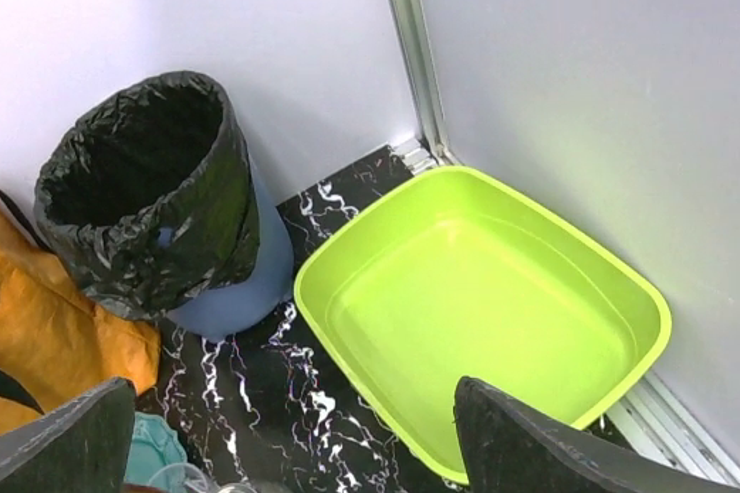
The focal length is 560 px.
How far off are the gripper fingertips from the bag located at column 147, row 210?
42.4 cm
